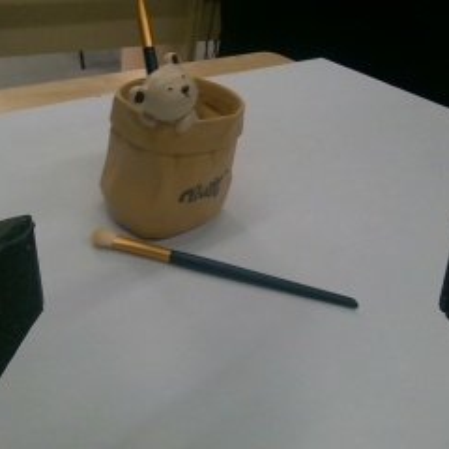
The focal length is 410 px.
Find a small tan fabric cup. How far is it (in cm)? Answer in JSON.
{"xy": [167, 173], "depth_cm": 22.1}
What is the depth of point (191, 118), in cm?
20.8
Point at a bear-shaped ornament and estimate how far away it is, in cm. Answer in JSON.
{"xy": [163, 98], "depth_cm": 19.1}
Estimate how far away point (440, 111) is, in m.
0.509
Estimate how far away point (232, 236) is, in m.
0.265
